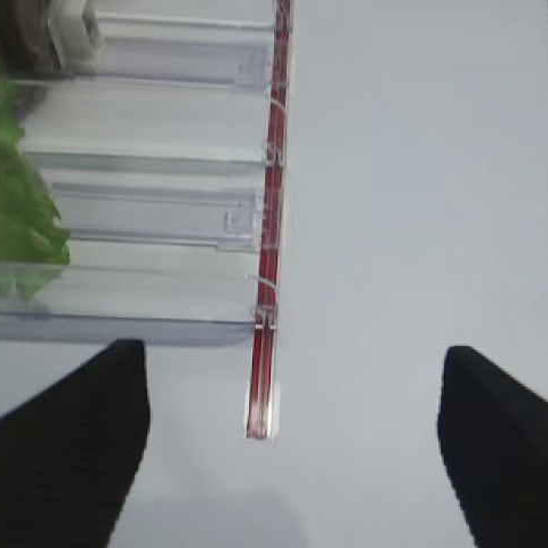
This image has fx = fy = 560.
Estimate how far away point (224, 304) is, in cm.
30.2
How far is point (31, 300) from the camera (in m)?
0.294
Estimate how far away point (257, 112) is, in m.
0.366
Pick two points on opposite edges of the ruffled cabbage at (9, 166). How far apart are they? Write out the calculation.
Actual size ~ 10.5 cm
Opposite edges: (5, 77), (15, 293)
Size in the image = sqrt((15 - 5)**2 + (293 - 77)**2) = 216 px
